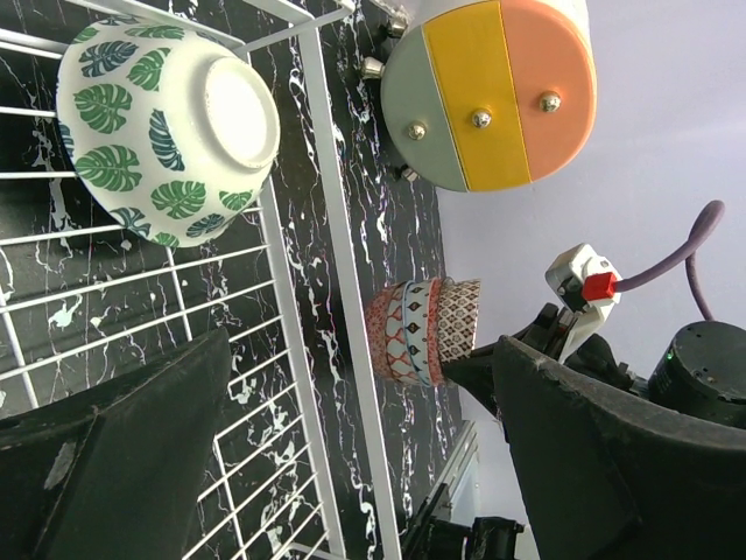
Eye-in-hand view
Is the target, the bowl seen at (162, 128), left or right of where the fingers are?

left

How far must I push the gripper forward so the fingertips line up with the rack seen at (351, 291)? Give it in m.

0.111m

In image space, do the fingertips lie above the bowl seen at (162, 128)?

no

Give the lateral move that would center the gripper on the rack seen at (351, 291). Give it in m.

0.008m to the left

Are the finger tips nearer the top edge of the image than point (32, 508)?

yes

